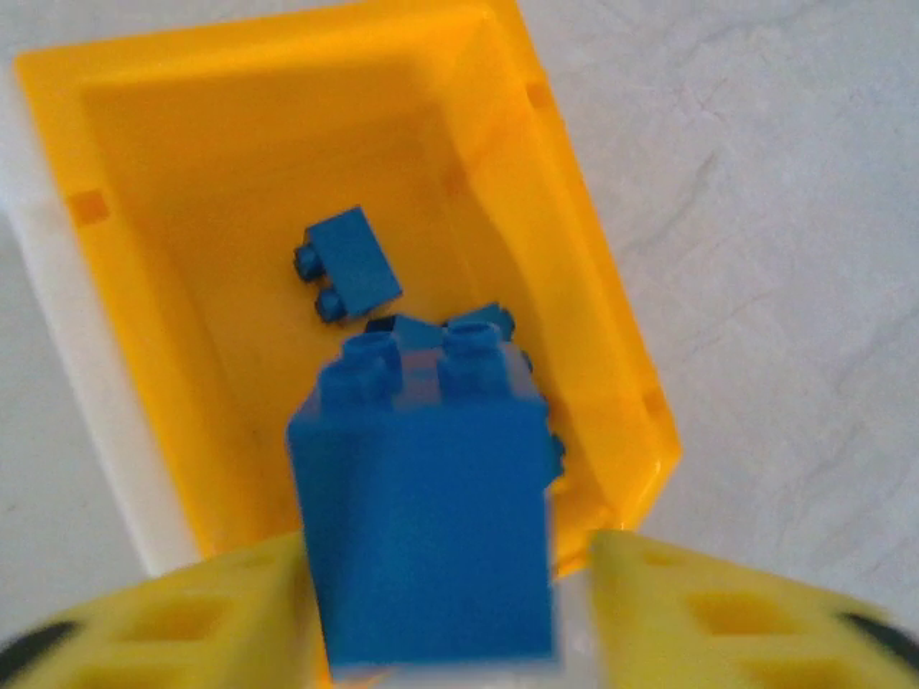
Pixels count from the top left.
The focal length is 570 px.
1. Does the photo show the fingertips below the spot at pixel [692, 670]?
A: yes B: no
B: no
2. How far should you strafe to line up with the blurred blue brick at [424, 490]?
left 0.2 inches
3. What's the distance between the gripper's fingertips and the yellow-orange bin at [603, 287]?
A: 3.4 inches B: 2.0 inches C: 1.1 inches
A: 3.4 inches
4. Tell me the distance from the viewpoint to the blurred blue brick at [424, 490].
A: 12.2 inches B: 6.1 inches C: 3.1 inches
C: 3.1 inches
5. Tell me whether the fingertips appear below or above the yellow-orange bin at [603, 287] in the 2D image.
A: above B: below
B: below
